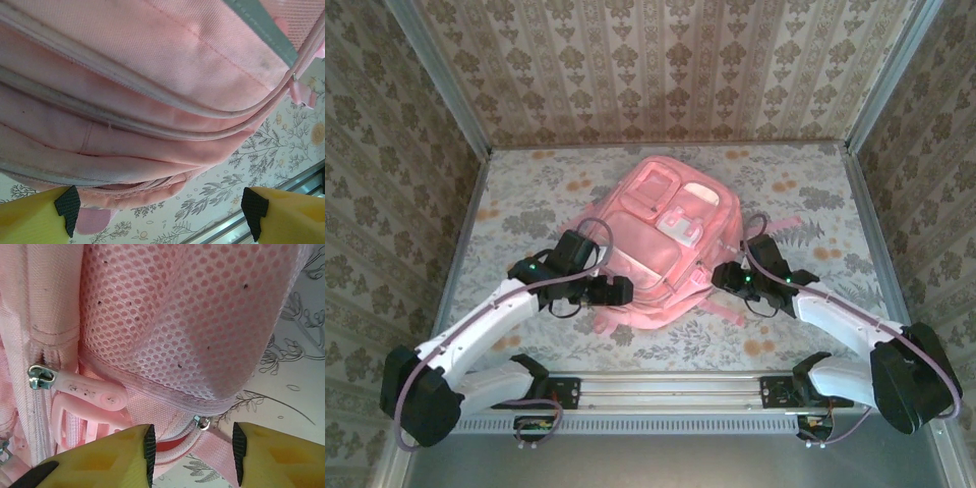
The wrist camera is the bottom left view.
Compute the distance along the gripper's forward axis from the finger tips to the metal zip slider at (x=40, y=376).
10 millimeters
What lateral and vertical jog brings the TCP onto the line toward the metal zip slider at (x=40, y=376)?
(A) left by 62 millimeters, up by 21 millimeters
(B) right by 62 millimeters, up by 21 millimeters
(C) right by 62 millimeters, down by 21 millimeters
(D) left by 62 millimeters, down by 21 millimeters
A
